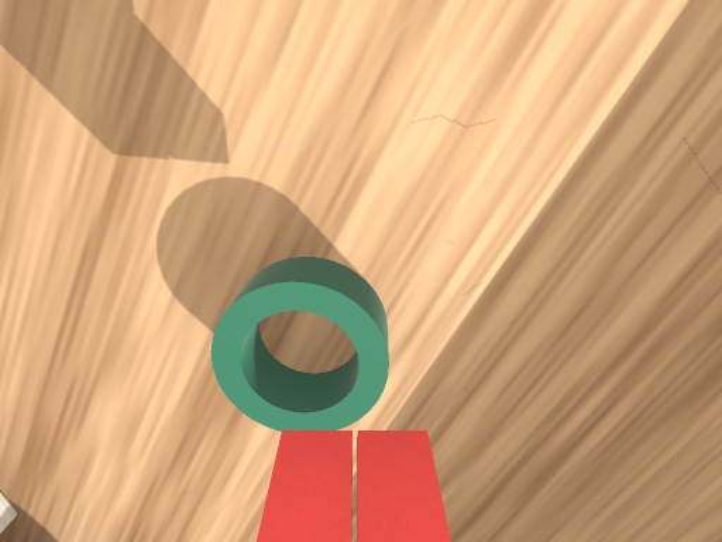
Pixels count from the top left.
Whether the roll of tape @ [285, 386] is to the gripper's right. No
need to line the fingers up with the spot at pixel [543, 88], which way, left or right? Right
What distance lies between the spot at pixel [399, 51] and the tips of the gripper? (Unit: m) About 0.091 m
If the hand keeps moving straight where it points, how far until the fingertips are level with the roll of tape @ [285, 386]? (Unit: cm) About 3.9 cm
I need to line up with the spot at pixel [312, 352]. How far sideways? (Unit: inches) 0.5 in left
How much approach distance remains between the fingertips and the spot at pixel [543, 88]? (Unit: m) About 0.045 m
